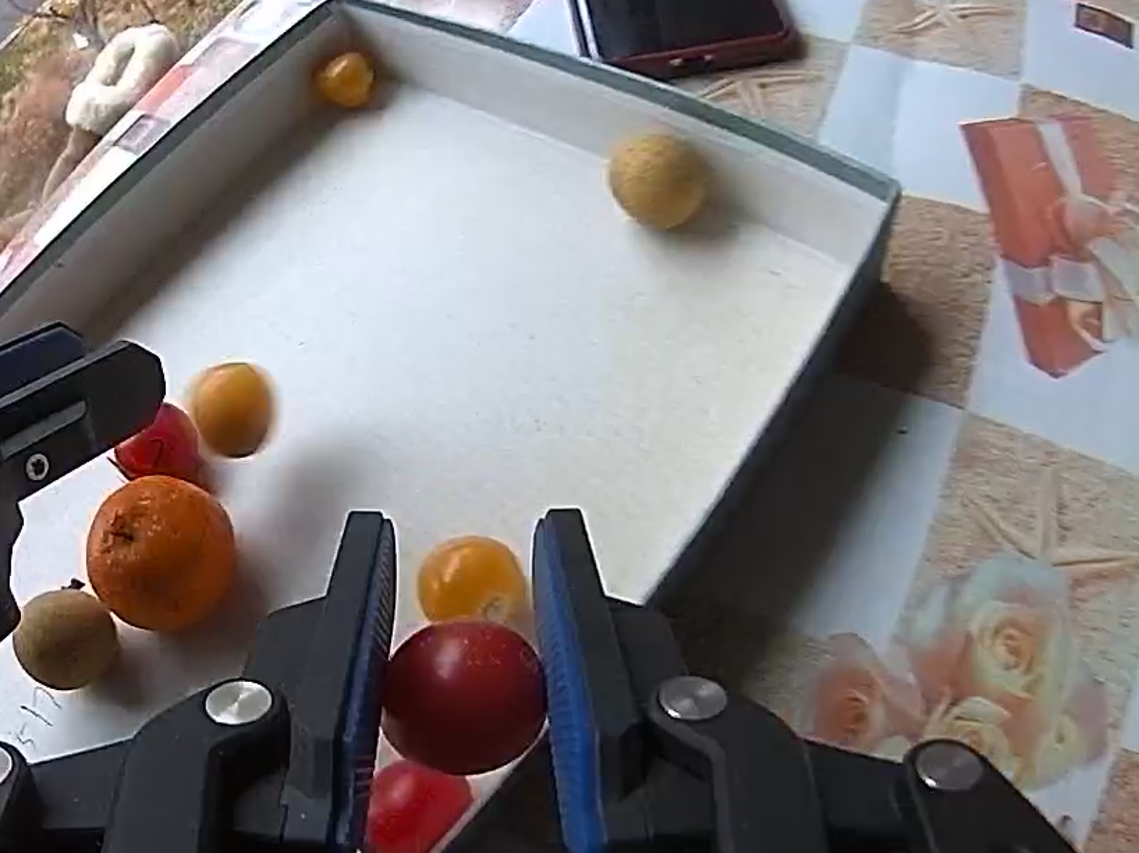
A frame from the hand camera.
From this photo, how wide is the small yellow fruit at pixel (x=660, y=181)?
Close to 26 mm.

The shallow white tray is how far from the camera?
I'd say 227 mm.

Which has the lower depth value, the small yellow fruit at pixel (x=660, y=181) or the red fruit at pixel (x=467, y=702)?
The red fruit is nearer the lens.

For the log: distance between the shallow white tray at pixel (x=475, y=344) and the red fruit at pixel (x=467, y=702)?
Around 135 mm.

